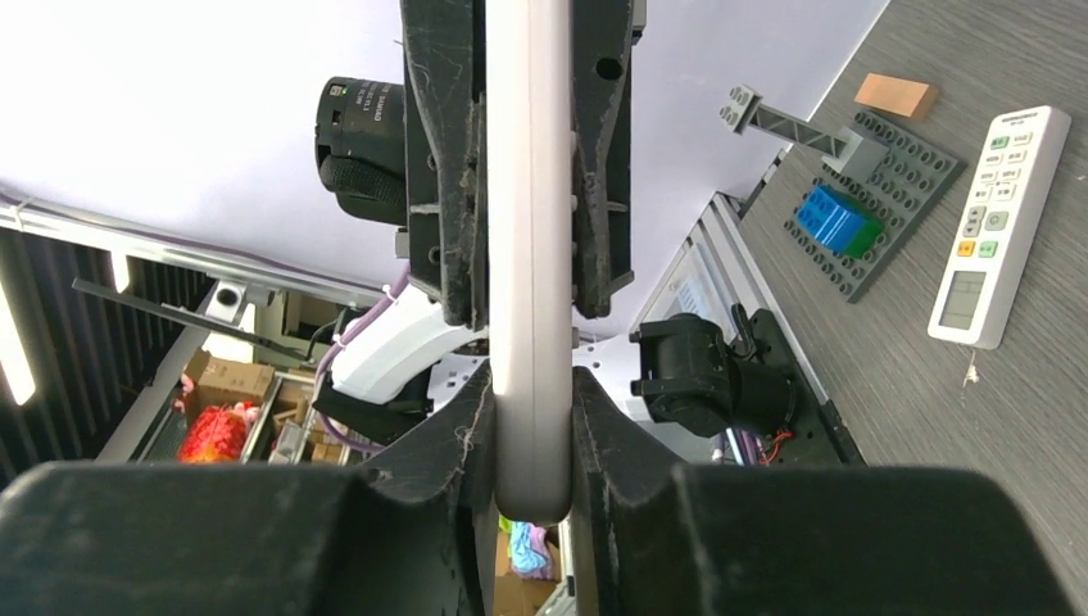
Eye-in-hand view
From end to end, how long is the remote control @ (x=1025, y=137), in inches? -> 5.8 in
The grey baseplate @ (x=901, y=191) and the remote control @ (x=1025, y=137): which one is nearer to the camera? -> the remote control
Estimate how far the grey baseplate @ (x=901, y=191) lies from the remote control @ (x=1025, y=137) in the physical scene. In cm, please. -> 9.2 cm
